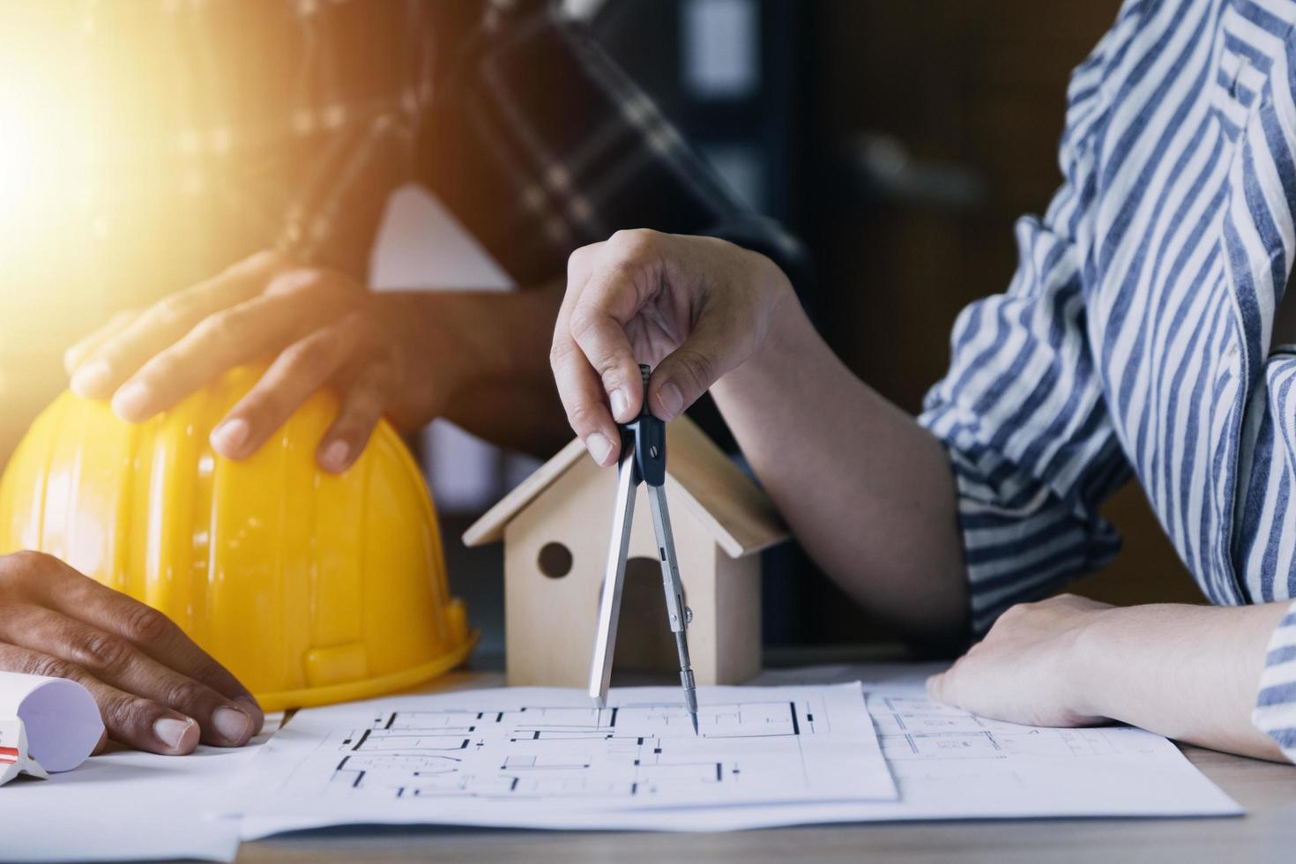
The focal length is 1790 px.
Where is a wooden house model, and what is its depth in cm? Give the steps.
Pixel: (578, 554)
Opposite edges: (506, 580), (785, 534)
Apparent size = √((785 - 506)² + (580 - 534)²) = 283 px
True size ≈ 13.9 cm
Distance = focal length · true size / apparent size = 1790 · 13.9 / 283 = 87.9 cm
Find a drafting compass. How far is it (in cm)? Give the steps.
Pixel: (618, 546)
Opposite edges: (642, 364), (694, 732)
Apparent size = √((694 - 642)² + (732 - 364)²) = 372 px
True size ≈ 15.1 cm
Distance = focal length · true size / apparent size = 1790 · 15.1 / 372 = 72.7 cm
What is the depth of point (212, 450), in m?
0.834
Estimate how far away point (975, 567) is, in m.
0.942
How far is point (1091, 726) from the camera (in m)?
0.770
